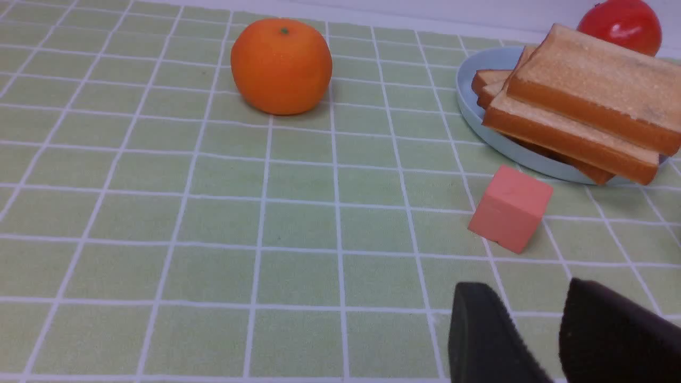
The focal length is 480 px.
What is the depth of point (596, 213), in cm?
34.4
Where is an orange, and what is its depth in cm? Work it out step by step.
Pixel: (282, 65)
Edges: (231, 66), (331, 66)
Span in the image = 331 − 231 = 100 px
Real span ≈ 7.3 cm
Depth = focal length × real span ÷ span in the image = 480 × 7.3 ÷ 100 = 35.0 cm
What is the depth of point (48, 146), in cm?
31.2
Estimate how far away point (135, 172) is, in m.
0.307
